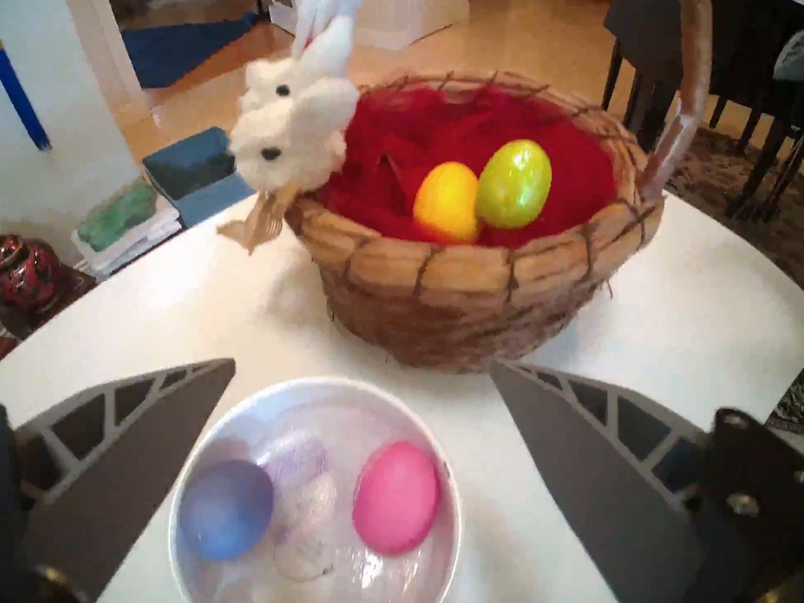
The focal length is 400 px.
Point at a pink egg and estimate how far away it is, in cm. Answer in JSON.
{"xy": [396, 497], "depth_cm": 17.1}
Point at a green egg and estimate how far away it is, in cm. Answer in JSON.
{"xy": [515, 183], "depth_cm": 18.6}
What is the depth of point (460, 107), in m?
0.310
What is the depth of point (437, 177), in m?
0.219
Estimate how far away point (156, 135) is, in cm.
227.3
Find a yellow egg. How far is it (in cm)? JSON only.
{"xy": [446, 204], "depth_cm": 20.9}
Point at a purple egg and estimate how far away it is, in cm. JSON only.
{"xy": [226, 510], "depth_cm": 16.5}
